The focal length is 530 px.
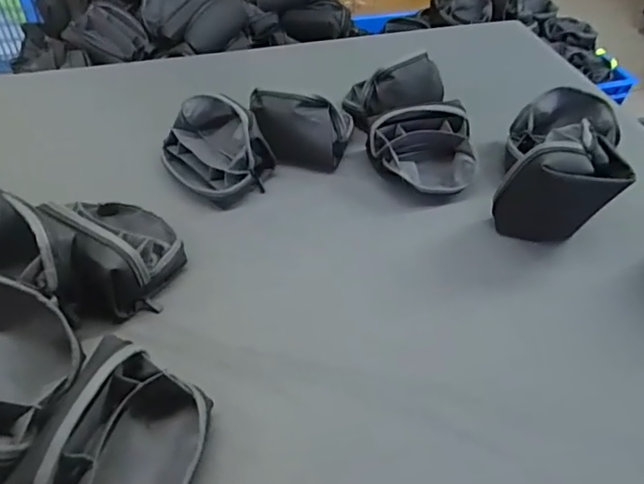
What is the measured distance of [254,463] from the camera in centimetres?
61.2

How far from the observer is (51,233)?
0.575 meters

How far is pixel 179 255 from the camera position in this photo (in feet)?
2.378

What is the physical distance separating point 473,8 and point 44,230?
1.838m

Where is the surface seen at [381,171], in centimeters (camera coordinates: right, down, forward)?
(9.9, -12.0, 87.3)

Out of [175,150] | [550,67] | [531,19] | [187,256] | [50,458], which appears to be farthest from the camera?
[531,19]

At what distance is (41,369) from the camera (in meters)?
0.541

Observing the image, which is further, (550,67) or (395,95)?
(550,67)

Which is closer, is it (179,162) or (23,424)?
(23,424)

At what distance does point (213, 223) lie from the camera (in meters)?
0.782

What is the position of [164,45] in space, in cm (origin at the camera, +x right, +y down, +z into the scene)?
(-39.1, -48.8, 126.4)

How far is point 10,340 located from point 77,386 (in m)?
0.086

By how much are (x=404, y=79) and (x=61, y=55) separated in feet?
2.982

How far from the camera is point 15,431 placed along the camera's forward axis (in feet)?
1.591

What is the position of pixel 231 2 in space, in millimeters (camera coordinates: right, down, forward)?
(-226, -602, 1270)

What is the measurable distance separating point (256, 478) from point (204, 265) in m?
0.282

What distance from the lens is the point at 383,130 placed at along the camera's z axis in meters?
0.853

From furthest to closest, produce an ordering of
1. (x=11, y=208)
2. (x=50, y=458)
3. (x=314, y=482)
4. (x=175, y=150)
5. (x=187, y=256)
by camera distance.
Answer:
(x=175, y=150), (x=187, y=256), (x=314, y=482), (x=11, y=208), (x=50, y=458)

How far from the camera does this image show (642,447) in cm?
72.7

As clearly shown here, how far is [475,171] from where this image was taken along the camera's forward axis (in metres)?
0.873

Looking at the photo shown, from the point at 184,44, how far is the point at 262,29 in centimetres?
29.3

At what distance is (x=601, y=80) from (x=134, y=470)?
2030 millimetres

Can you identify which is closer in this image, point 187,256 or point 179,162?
point 187,256
